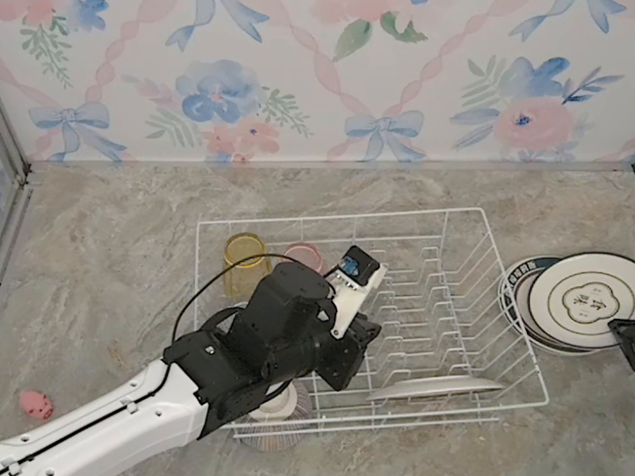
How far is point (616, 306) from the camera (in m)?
0.943
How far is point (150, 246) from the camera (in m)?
1.114
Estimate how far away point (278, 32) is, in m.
1.056
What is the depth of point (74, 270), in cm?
108.4
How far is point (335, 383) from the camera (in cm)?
70.2
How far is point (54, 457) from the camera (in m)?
0.467
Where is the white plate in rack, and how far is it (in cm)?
(429, 384), 82.1 cm
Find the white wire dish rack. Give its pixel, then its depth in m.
(457, 338), 0.980 m
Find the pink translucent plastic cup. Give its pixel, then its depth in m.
(302, 252), 0.968 m
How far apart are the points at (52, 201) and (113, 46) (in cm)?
30.4
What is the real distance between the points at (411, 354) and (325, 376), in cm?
31.0
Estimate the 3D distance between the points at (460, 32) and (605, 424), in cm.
63.1
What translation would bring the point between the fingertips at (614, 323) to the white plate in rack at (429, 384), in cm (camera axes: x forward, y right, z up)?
-10.7, -28.4, -6.1
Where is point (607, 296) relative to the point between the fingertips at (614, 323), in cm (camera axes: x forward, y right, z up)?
3.1, 0.5, 3.6
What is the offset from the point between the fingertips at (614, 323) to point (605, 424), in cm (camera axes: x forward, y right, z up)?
-0.8, -1.6, -14.1
